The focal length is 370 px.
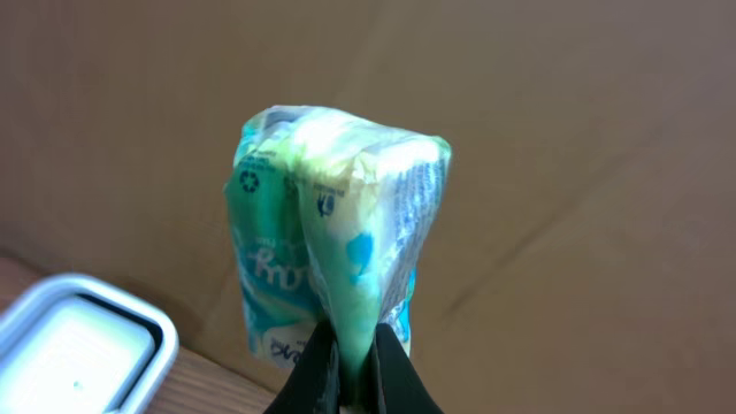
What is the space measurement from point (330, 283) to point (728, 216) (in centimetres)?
22.2

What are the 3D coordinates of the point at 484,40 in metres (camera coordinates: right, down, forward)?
(0.055, -0.075, 0.170)

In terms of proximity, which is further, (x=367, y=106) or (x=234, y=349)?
(x=234, y=349)

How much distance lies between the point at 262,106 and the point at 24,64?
156 mm

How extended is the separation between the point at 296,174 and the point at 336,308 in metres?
0.030

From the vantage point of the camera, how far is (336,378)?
7.7 cm

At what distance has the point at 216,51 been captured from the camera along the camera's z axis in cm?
20.0

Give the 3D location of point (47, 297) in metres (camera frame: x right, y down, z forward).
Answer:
(-0.187, 0.054, 0.218)

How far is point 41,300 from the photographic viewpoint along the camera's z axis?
0.216 m

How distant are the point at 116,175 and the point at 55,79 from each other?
67mm

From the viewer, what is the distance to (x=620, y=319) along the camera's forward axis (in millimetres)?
236

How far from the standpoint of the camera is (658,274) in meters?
0.214

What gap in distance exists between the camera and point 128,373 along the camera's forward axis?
0.217 meters

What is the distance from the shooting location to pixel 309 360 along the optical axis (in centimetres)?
7.2

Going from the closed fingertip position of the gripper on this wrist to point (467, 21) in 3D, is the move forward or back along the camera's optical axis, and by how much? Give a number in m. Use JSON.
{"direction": "forward", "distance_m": 0.073}

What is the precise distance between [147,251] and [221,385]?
129 mm

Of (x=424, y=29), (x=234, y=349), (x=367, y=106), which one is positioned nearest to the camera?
(x=424, y=29)

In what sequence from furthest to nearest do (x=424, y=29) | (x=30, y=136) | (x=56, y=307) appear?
(x=30, y=136) → (x=56, y=307) → (x=424, y=29)

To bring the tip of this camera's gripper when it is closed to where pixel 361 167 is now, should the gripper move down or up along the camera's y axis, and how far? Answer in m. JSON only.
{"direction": "up", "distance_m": 0.042}

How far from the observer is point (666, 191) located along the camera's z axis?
188mm

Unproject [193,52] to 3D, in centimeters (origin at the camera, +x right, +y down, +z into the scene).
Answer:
(-9.3, -8.4, 20.3)

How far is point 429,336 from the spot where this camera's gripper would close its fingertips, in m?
0.199

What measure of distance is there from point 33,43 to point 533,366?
38.9 centimetres

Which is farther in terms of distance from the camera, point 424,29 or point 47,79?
point 47,79

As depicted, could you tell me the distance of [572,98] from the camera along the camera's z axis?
0.574 feet

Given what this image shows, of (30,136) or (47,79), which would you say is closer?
(47,79)

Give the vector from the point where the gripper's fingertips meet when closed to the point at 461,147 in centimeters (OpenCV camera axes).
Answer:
(5.2, -6.6, 10.4)
